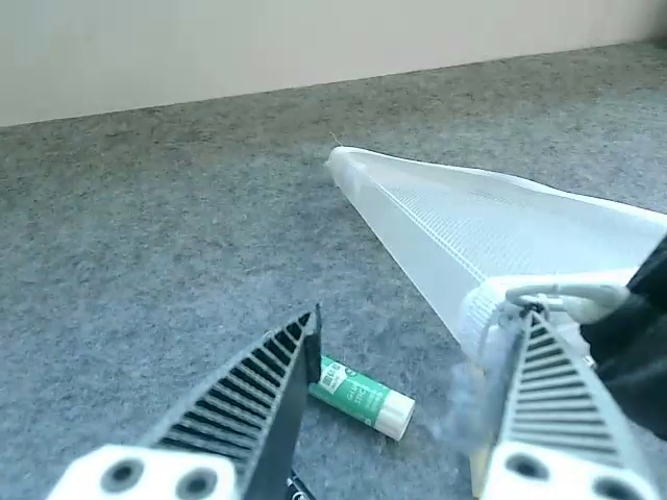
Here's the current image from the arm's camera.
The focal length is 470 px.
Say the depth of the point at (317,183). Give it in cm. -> Roughly 39.0 cm from the viewpoint.
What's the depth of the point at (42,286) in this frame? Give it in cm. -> Its depth is about 31.2 cm.
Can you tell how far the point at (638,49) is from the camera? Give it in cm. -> 57.8 cm.
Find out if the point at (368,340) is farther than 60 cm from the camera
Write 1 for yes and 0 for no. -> 0
